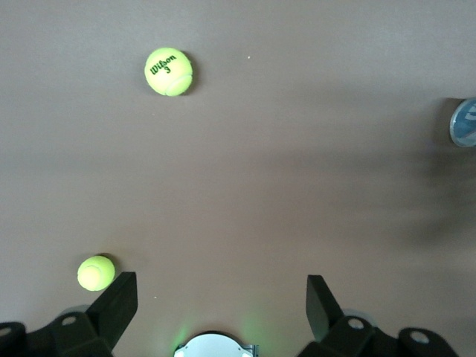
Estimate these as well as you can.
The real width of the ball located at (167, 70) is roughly 7 cm.
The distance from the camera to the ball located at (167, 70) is 40 cm.
